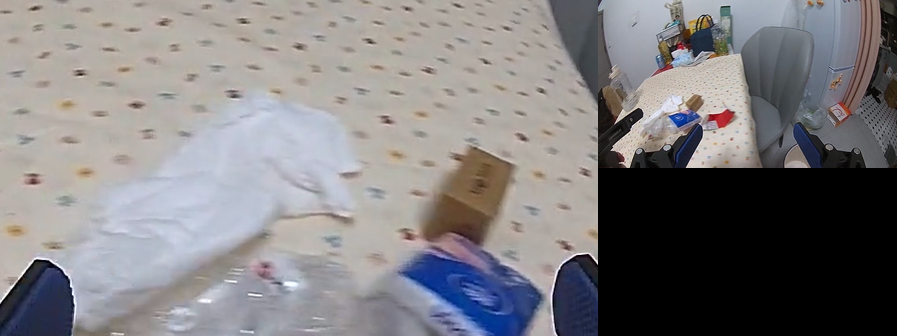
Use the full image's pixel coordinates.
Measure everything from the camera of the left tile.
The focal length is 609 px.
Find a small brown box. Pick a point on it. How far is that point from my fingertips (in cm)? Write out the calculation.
Where the fingertips would meet: pixel (307, 253), depth: about 13.1 cm
Small brown box: pixel (469, 195), depth: about 26.7 cm
Ahead = object depth - fingertip depth = 26.7 - 13.1 = 13.6 cm
Right of the fingertips: about 7.3 cm
Down from the fingertips: about 1.1 cm
Straight-line distance = sqrt(ahead^2 + right^2 + down^2) = sqrt(13.6^2 + 7.3^2 + 1.1^2) = 15.5 cm
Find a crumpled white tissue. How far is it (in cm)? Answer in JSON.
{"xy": [211, 204], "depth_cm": 23.1}
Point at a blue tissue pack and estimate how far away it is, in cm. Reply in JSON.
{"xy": [469, 311], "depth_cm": 19.7}
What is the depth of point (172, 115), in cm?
31.7
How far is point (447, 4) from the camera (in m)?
0.507
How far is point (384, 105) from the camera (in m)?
0.366
